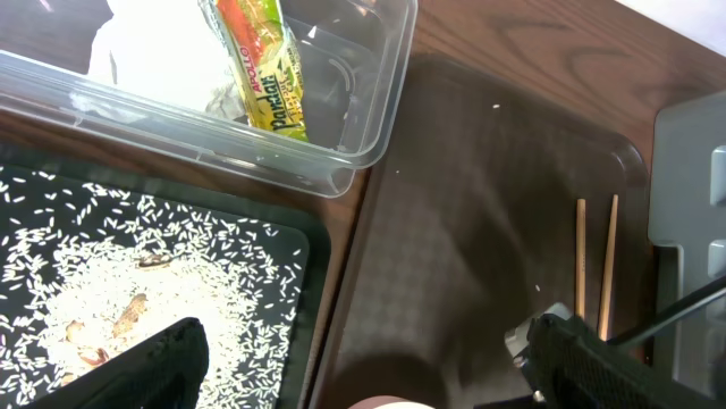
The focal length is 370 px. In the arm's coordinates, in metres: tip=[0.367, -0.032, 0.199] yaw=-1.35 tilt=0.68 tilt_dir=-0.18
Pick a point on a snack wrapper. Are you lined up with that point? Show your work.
Snack wrapper: at (245, 22)
Spot straight below the gripper: (285, 286)
Offset right in the picture ~ -0.041 m
Offset up in the picture ~ 0.184 m
Picture right, in the arm's axes = (cos(yaw), sin(yaw)) = (cos(-1.35), sin(-1.35)) = (0.219, -0.976)
Picture up, in the arm's axes = (-sin(yaw), cos(yaw)) = (0.976, 0.219)
Move = offset right * picture right + offset up * picture up = -0.041 * (0.219, -0.976) + 0.184 * (0.976, 0.219) = (0.171, 0.080) m
Target = tip + move = (0.367, -0.032) + (0.171, 0.080) = (0.538, 0.048) m
Length of the move = sqrt(0.171**2 + 0.080**2) = 0.189 m
Lined up (within 0.02 m)? 0.189 >= 0.02, so no
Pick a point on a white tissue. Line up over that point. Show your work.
White tissue: at (160, 57)
Spot straight below the gripper: (285, 286)
Offset right in the picture ~ -0.101 m
Offset up in the picture ~ 0.168 m
Picture right, in the arm's axes = (cos(yaw), sin(yaw)) = (cos(-1.35), sin(-1.35)) = (0.219, -0.976)
Picture up, in the arm's axes = (-sin(yaw), cos(yaw)) = (0.976, 0.219)
Move = offset right * picture right + offset up * picture up = -0.101 * (0.219, -0.976) + 0.168 * (0.976, 0.219) = (0.142, 0.135) m
Target = tip + move = (0.367, -0.032) + (0.142, 0.135) = (0.509, 0.103) m
Length of the move = sqrt(0.142**2 + 0.135**2) = 0.196 m
Lined up already (within 0.02 m)? 0.196 >= 0.02, so no
